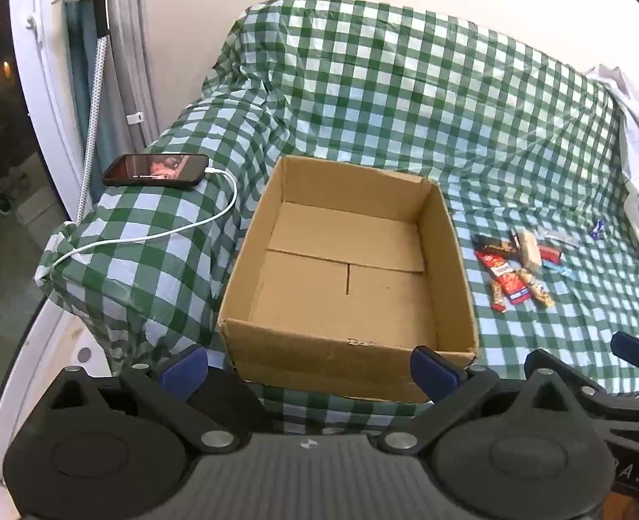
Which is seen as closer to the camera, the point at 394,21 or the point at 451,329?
the point at 451,329

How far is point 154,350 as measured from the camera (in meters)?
0.318

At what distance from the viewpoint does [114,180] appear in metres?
0.369

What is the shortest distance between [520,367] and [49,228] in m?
1.437

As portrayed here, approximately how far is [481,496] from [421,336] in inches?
15.73

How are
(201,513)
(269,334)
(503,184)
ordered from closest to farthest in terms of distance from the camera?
(201,513) → (269,334) → (503,184)

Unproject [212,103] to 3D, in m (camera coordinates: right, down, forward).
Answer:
(-0.232, -0.348, 0.601)

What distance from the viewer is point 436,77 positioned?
658mm

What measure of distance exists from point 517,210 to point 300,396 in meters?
0.713

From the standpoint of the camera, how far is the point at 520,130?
2.258ft

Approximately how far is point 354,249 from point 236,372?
0.910 ft

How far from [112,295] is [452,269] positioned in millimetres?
423

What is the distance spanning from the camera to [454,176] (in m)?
0.747

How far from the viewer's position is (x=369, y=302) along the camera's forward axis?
454 mm

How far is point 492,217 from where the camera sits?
26.59 inches

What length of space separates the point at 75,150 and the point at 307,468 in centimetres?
119.4

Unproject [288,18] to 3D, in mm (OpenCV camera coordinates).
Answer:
(-71, -607, 607)

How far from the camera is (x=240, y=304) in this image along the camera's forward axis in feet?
1.199

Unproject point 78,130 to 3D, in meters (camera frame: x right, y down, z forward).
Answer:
(-0.728, -0.404, 0.677)

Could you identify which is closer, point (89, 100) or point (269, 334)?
point (269, 334)

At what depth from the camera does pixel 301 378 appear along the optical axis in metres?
0.361

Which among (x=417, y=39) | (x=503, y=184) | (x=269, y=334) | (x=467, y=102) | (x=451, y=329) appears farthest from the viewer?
(x=503, y=184)

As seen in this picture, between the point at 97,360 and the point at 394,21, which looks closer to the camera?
the point at 394,21
